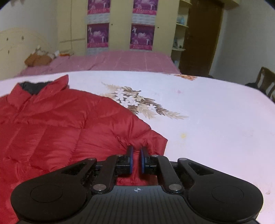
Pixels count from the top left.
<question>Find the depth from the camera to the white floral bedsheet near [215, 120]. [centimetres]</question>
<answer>22.6 centimetres</answer>
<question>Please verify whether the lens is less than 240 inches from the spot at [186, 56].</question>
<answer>Yep</answer>
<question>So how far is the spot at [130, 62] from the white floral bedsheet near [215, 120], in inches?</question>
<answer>46.9 inches</answer>
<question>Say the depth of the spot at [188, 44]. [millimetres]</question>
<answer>2269 millimetres</answer>
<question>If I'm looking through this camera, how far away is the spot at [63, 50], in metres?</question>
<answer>1.844 metres</answer>
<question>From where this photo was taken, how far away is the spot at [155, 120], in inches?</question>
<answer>8.5 inches</answer>
